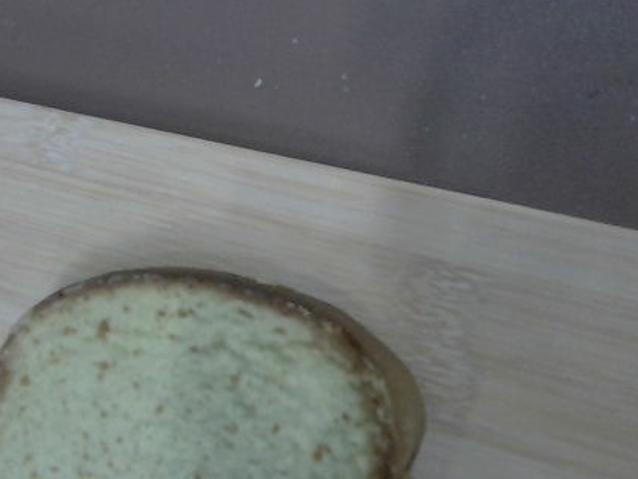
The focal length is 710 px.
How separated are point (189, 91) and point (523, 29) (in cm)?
9.3

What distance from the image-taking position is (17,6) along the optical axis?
0.22m

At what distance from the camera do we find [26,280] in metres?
0.19

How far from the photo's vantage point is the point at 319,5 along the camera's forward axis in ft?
0.65

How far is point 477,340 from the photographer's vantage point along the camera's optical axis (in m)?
0.17

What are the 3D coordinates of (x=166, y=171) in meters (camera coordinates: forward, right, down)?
(0.188, -0.041, -0.018)

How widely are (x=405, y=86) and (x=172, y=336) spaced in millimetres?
91

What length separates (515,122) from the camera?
0.19 metres

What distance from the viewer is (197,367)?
157 millimetres

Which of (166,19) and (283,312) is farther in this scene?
(166,19)

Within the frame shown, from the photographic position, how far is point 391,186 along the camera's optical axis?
0.18 meters

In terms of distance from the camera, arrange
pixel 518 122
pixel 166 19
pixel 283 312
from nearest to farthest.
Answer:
pixel 283 312, pixel 518 122, pixel 166 19

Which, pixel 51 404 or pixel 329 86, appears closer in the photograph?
pixel 51 404

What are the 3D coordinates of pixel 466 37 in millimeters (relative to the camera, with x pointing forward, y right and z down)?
(191, 39, -54)

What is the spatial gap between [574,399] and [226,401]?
0.257ft

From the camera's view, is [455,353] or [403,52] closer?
[455,353]

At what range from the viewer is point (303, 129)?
197 mm

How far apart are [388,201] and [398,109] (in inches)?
1.19

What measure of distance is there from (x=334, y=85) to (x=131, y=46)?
64mm

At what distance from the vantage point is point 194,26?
0.21 metres

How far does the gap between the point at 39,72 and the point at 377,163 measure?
0.11 meters

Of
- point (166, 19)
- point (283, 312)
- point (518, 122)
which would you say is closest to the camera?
point (283, 312)

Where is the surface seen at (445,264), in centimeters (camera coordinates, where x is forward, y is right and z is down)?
(17.3, 3.0, 0.6)
